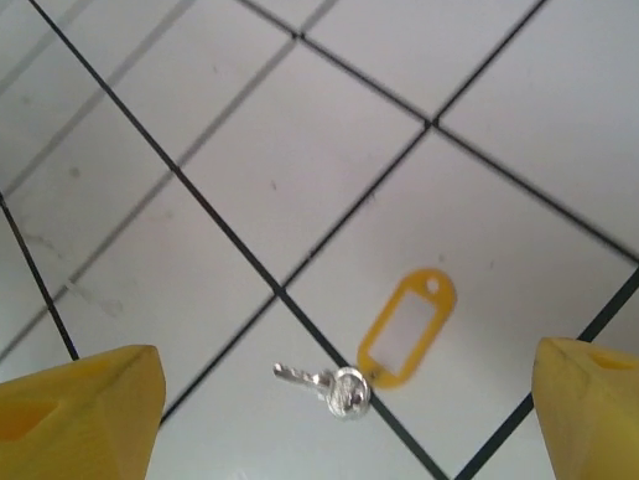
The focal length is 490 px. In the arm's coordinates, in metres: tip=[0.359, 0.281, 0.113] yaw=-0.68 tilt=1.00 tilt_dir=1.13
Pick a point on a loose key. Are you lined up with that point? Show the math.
Loose key: at (333, 387)
Where the gripper would land if lowered vertically: (439, 404)
Error right in the image: about -0.041 m
Error up in the image: about 0.008 m
Image right, in the arm's axes = (cos(yaw), sin(yaw)) = (cos(-0.68), sin(-0.68)) = (0.778, -0.629)
Image up, in the arm's axes = (-sin(yaw), cos(yaw)) = (0.629, 0.778)
Move = error right * image right + error up * image up = -0.041 * (0.778, -0.629) + 0.008 * (0.629, 0.778) = (-0.027, 0.032) m
Target = tip + move = (0.359, 0.281) + (-0.027, 0.032) = (0.332, 0.313) m
Length of the move = sqrt((-0.027)^2 + 0.032^2) = 0.042 m
Lined up (within 0.02 m)? 0.042 >= 0.02, so no
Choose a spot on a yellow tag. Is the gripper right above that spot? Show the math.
Yellow tag: at (406, 329)
Where the gripper would land if lowered vertically: (439, 404)
Error right in the image: about -0.010 m
Error up in the image: about 0.027 m
Image right, in the arm's axes = (cos(yaw), sin(yaw)) = (cos(-0.68), sin(-0.68)) = (0.778, -0.629)
Image up, in the arm's axes = (-sin(yaw), cos(yaw)) = (0.629, 0.778)
Move = error right * image right + error up * image up = -0.010 * (0.778, -0.629) + 0.027 * (0.629, 0.778) = (0.009, 0.027) m
Target = tip + move = (0.359, 0.281) + (0.009, 0.027) = (0.368, 0.308) m
Length of the move = sqrt(0.009^2 + 0.027^2) = 0.028 m
Lined up (within 0.02 m)? 0.028 >= 0.02, so no
